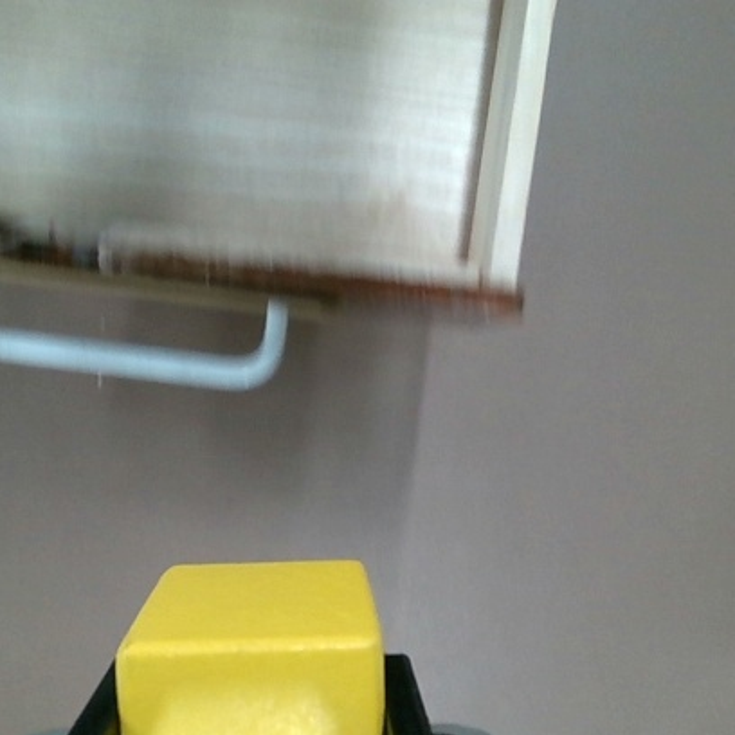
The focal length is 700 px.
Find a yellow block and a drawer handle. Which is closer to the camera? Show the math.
Yellow block: pixel (249, 667), depth ≈ 12.7 cm
Drawer handle: pixel (181, 368), depth ≈ 27.9 cm
Comparison: 12.7 < 27.9
Answer: yellow block
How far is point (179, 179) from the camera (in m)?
0.287
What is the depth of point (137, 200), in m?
0.288
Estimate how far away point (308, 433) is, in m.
0.401
